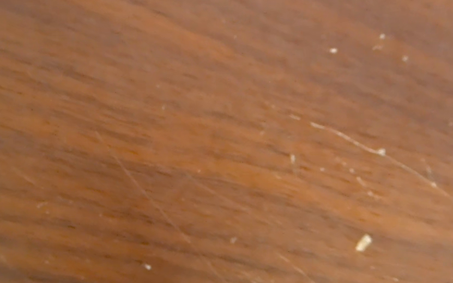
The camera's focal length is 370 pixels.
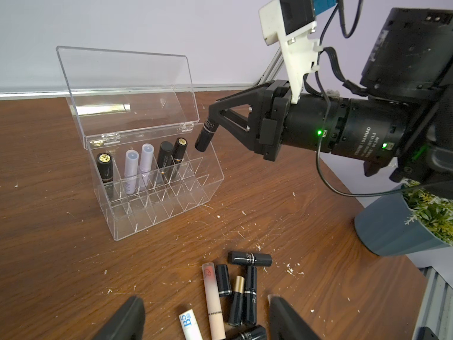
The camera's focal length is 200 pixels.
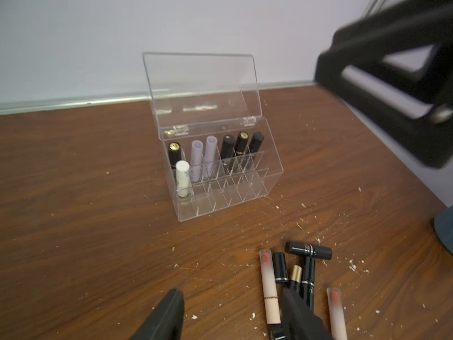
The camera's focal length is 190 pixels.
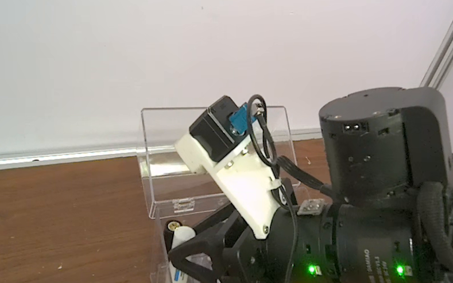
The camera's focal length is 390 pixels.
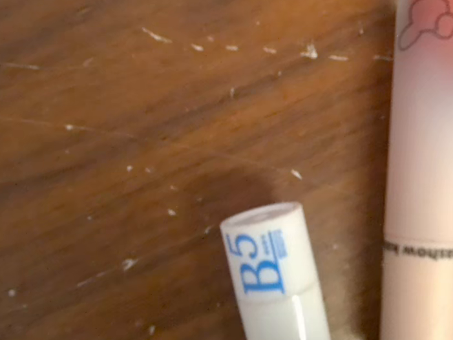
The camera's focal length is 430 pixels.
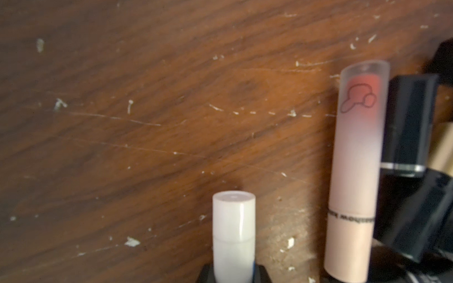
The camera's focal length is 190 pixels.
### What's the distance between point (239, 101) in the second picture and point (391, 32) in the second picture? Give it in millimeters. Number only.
133

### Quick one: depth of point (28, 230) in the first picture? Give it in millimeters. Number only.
82

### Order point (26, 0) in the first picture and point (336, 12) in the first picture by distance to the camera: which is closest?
point (26, 0) in the first picture

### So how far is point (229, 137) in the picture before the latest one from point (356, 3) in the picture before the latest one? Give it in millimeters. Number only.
46

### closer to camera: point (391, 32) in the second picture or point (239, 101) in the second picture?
point (391, 32) in the second picture

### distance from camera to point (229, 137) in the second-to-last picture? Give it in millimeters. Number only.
108

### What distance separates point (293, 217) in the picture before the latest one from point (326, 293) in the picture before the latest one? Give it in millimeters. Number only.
30

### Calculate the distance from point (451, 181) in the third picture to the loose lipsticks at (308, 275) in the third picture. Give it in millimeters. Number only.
499

